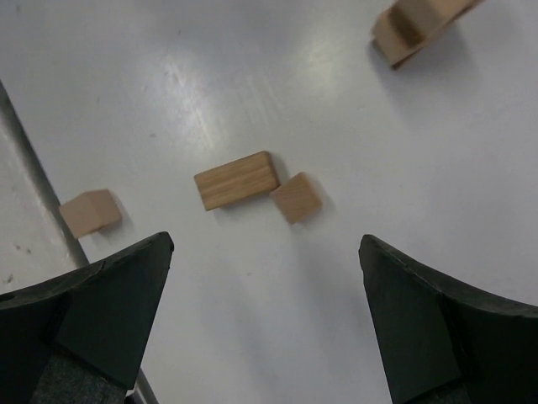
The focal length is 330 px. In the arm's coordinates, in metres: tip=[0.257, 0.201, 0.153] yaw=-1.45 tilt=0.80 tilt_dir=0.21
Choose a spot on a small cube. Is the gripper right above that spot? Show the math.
Small cube: at (295, 197)
Going straight down, the gripper lands at: (284, 213)
Gap right in the picture ≈ 0.009 m
Gap up in the picture ≈ 0.013 m
Picture right, in the arm's axes = (cos(yaw), sin(yaw)) = (cos(-1.45), sin(-1.45)) = (0.121, -0.993)
Picture up, in the arm's axes = (-sin(yaw), cos(yaw)) = (0.993, 0.121)
Move = gap right · picture right + gap up · picture up = 0.009 · (0.121, -0.993) + 0.013 · (0.993, 0.121) = (0.014, -0.007) m
New position = tip + move = (0.257, 0.201) + (0.014, -0.007) = (0.271, 0.194) m
Length of the move = √(0.014² + (-0.007)²) = 0.016 m
Lined up (within 0.02 m)? 0.016 < 0.02, so yes
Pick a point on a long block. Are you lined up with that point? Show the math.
Long block: at (237, 180)
Going straight down, the gripper lands at: (284, 213)
Gap right in the picture ≈ -0.037 m
Gap up in the picture ≈ 0.026 m
Picture right, in the arm's axes = (cos(yaw), sin(yaw)) = (cos(-1.45), sin(-1.45)) = (0.121, -0.993)
Picture up, in the arm's axes = (-sin(yaw), cos(yaw)) = (0.993, 0.121)
Move = gap right · picture right + gap up · picture up = -0.037 · (0.121, -0.993) + 0.026 · (0.993, 0.121) = (0.021, 0.040) m
New position = tip + move = (0.257, 0.201) + (0.021, 0.040) = (0.278, 0.241) m
Length of the move = √(0.021² + 0.040²) = 0.045 m
Lined up (within 0.02 m)? 0.045 ≥ 0.02, so no
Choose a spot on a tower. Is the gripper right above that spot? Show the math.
Tower: at (416, 29)
Going straight down, the gripper lands at: (284, 213)
Gap right in the picture ≈ 0.085 m
Gap up in the picture ≈ 0.119 m
Picture right, in the arm's axes = (cos(yaw), sin(yaw)) = (cos(-1.45), sin(-1.45)) = (0.121, -0.993)
Picture up, in the arm's axes = (-sin(yaw), cos(yaw)) = (0.993, 0.121)
Move = gap right · picture right + gap up · picture up = 0.085 · (0.121, -0.993) + 0.119 · (0.993, 0.121) = (0.128, -0.070) m
New position = tip + move = (0.257, 0.201) + (0.128, -0.070) = (0.385, 0.131) m
Length of the move = √(0.128² + (-0.070)²) = 0.146 m
Lined up (within 0.02 m)? 0.146 ≥ 0.02, so no
